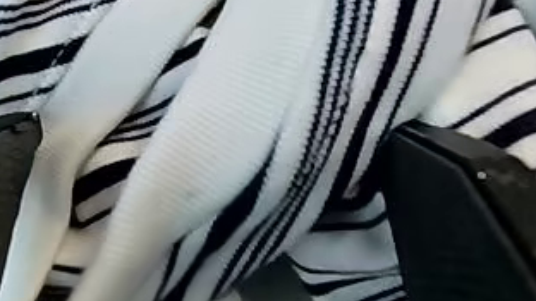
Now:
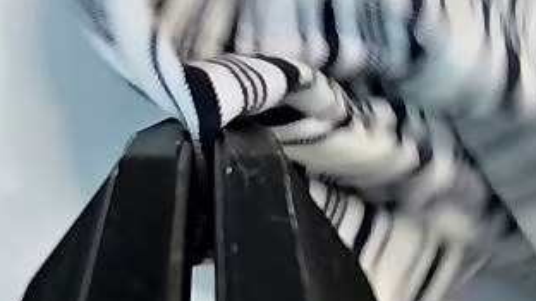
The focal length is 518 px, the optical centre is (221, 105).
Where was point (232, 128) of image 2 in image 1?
moved
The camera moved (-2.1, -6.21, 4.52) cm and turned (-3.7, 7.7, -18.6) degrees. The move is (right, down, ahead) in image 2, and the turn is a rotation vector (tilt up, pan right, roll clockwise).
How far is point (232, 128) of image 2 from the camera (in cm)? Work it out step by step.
Match in image 1: it moved, so can't triangulate
Depth by eye ≈ 8.4 cm
